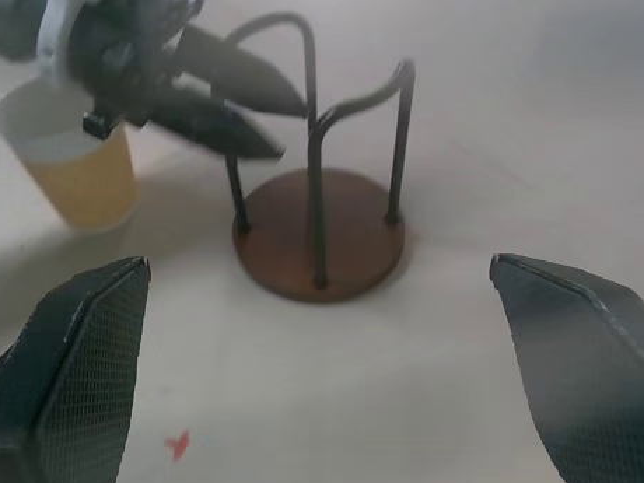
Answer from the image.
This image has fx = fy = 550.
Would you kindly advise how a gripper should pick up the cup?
Please grip it gently by its sides and keep it upright.

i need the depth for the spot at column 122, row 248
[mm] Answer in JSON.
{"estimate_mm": 334}

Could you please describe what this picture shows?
A rack with a round brown base and dark bent rods stands on a pale surface beside a white and yellow cup, with a blurry dark gripper-like device reaching in from the upper left and two dark ribbed fingers at the sides.

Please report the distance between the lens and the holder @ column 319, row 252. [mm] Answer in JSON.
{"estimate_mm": 294}

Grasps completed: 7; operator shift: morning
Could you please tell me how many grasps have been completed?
7 grasps have been completed.

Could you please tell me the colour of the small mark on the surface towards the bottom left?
The small mark is red.

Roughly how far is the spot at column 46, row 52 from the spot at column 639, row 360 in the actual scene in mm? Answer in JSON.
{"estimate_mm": 247}

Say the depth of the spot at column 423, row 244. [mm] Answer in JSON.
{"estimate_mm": 331}

